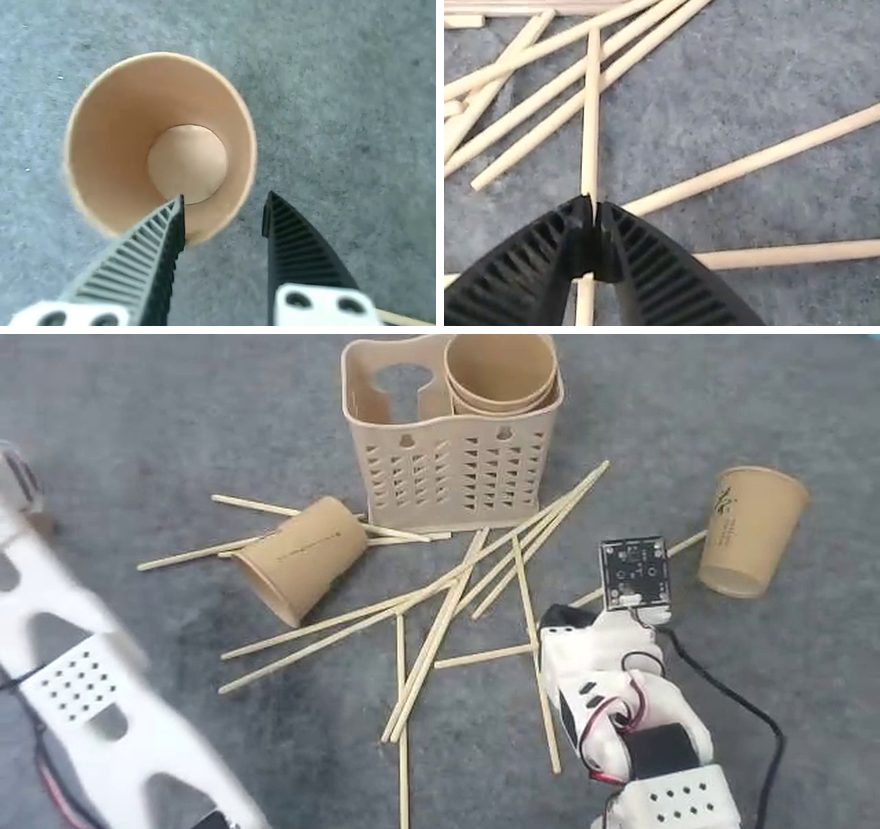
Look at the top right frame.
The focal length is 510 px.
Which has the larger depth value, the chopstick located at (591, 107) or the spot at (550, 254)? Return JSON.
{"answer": "chopstick located at (591, 107)"}
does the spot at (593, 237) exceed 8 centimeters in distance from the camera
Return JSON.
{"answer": true}
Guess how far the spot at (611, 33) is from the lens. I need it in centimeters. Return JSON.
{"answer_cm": 21.9}
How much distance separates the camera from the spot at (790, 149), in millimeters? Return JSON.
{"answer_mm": 194}
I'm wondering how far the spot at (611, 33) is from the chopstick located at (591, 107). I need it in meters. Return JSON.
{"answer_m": 0.042}
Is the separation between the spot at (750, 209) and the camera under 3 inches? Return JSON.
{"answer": false}
